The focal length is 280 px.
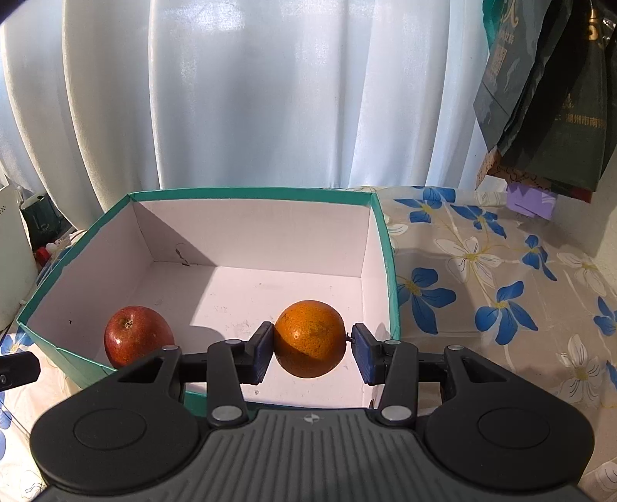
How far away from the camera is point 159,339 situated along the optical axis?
218 millimetres

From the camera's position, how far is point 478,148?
0.483m

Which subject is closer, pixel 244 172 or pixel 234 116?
pixel 234 116

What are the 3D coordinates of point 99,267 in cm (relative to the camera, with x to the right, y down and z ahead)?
(-22.9, 0.7, 25.0)

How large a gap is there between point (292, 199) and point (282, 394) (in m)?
0.181

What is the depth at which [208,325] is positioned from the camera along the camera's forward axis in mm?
279

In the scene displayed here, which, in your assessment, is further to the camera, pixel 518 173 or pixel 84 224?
pixel 84 224

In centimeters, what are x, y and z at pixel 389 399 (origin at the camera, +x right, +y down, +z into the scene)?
(1.9, 3.3, 6.2)

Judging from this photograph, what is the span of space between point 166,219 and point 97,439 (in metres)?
0.314

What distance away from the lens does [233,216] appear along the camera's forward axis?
299 millimetres

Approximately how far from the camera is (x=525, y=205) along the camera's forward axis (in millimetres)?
335

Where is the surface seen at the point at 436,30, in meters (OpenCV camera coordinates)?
(0.199, -0.367, 0.317)

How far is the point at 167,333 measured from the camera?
22.9 centimetres

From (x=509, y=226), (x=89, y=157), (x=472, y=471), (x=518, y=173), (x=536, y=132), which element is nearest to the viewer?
(x=472, y=471)

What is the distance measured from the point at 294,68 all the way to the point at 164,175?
0.898 feet

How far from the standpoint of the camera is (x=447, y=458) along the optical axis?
0.040 m

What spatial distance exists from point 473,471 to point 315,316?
0.096m

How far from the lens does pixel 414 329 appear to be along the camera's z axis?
0.899 ft

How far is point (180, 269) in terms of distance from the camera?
344 millimetres

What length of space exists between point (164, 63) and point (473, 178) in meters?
0.617

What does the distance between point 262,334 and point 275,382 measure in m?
0.142

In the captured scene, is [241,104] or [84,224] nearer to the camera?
[241,104]

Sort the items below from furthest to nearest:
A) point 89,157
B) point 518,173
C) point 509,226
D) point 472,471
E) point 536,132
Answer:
point 509,226 → point 89,157 → point 518,173 → point 536,132 → point 472,471
